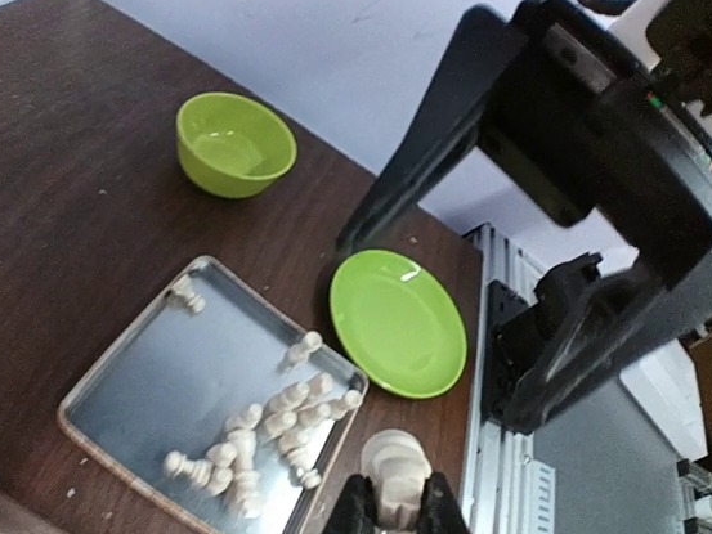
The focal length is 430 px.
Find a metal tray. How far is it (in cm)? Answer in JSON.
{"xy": [161, 394], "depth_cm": 24.9}
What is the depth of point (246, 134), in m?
0.399
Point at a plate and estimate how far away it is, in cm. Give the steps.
Pixel: (398, 323)
Edge pixels: (340, 266), (455, 381)
Span in pixels = √((455 - 340)² + (381 - 266)²) = 163 px
Actual span ≈ 14.9 cm
Distance from the camera = focal length · actual span / span in pixels = 430 · 14.9 / 163 = 39.3 cm
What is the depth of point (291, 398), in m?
0.272
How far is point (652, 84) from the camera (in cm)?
10.5
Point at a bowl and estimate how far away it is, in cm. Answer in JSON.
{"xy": [234, 146], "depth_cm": 39.4}
